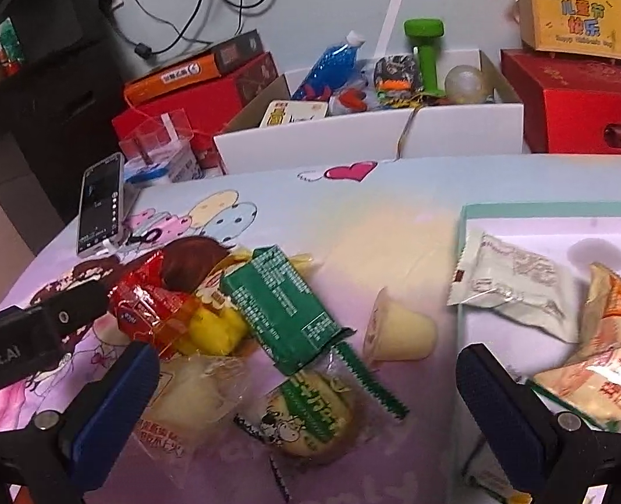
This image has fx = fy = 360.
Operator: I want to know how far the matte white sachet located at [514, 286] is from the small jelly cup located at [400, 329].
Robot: About 2.8 inches
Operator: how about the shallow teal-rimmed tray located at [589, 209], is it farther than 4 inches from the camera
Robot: Yes
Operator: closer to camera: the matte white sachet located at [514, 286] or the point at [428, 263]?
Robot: The matte white sachet located at [514, 286]
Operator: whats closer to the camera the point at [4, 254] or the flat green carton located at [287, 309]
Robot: The flat green carton located at [287, 309]
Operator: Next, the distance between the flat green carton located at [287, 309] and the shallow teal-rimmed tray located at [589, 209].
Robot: About 9.5 inches
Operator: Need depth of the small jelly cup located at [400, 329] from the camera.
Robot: About 7.5 inches
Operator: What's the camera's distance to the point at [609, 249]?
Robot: About 8.1 inches
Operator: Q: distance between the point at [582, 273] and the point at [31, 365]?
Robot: About 12.2 inches
